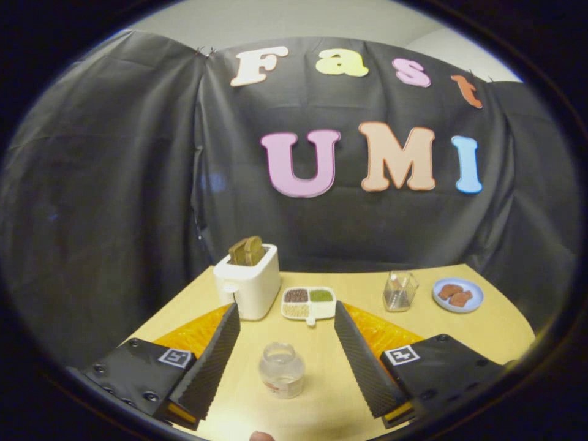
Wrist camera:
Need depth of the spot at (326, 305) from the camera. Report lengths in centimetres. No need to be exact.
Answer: It's about 51 centimetres away.
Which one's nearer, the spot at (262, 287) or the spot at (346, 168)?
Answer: The spot at (262, 287) is in front.
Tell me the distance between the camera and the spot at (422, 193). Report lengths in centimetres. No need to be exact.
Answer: I'd say 73 centimetres.
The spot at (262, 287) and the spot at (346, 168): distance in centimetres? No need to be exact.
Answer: roughly 58 centimetres
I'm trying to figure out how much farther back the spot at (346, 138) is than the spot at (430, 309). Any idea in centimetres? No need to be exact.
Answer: Roughly 26 centimetres farther from the camera.
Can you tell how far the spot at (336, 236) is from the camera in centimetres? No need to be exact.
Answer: 82 centimetres.
